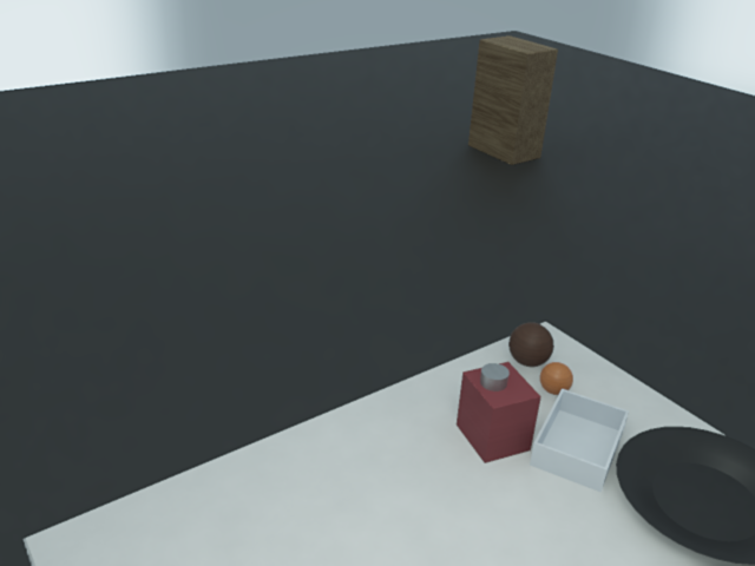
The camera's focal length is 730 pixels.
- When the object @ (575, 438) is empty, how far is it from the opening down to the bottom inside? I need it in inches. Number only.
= 1.1
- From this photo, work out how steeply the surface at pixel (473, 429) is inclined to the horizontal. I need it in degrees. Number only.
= 90
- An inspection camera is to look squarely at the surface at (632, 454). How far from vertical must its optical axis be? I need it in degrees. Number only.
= 25
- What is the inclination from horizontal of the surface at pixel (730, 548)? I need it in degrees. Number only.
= 24
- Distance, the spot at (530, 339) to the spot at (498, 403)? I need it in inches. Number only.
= 6.9
